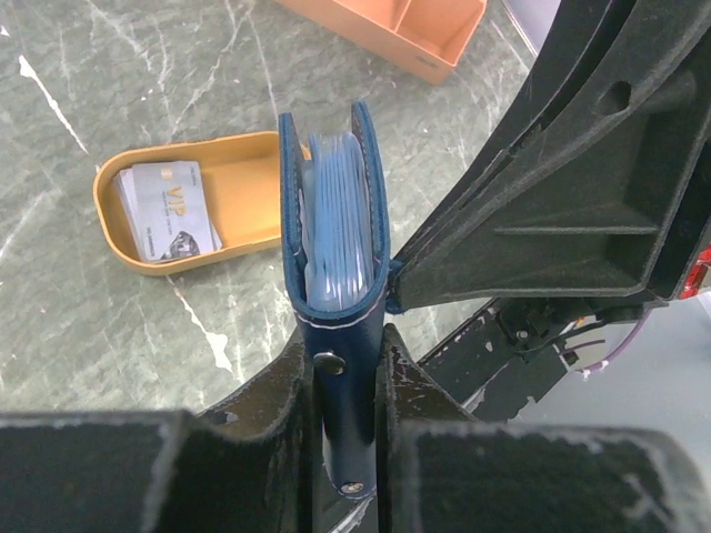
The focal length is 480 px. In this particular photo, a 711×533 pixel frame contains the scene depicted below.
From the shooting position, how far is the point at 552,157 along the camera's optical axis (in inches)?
4.87

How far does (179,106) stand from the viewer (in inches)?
18.53

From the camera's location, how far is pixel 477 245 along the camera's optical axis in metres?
0.141

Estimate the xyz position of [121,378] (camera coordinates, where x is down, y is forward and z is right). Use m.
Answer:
(0.091, 0.398, -0.190)

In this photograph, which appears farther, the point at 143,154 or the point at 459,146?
the point at 459,146

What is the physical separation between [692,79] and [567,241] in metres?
0.055

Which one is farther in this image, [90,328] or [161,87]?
[161,87]

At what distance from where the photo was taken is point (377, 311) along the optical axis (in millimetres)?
92

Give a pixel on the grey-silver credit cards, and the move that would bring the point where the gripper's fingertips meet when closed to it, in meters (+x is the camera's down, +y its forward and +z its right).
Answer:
[168,208], offset (-0.068, 0.268, -0.161)

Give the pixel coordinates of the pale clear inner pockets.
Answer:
(338,217)

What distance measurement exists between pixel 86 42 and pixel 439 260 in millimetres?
461

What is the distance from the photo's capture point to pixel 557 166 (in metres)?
0.123

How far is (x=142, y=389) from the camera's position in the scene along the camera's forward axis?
401 millimetres

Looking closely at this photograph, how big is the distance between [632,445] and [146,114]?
19.66 inches

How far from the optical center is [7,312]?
14.94 inches

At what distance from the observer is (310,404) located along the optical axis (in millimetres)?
81

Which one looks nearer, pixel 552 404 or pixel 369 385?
pixel 369 385

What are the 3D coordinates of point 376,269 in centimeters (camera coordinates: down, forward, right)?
(0.1, 9.3, 0.4)

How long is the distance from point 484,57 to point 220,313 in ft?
1.627

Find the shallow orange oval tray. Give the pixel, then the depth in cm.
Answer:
(243, 178), 47.3 cm
